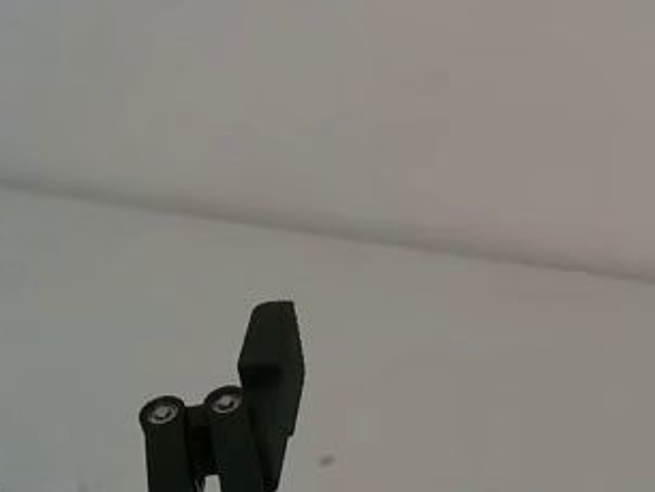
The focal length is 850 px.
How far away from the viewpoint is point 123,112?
579mm

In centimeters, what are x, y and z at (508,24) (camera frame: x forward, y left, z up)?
(46.4, -10.2, 12.5)

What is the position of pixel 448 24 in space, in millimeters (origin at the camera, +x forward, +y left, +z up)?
(475, -69, 126)

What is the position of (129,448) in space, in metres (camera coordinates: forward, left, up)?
(0.395, 0.087, -0.091)

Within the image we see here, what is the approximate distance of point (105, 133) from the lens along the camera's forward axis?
1.943ft

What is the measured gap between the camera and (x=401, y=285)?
49.2cm

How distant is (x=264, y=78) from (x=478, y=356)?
0.221 metres

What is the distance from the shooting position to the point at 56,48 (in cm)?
56.9

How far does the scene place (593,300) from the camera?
1.557ft

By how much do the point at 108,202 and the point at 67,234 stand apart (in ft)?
0.158

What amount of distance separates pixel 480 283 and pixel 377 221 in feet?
0.304

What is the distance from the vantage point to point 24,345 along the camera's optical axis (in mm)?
465

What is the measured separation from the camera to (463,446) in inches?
15.05

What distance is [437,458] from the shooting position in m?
0.376

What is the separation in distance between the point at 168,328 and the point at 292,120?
15.5 centimetres

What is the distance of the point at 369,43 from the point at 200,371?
0.210 meters

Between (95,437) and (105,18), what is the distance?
0.890ft

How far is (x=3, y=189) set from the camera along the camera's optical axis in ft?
2.013
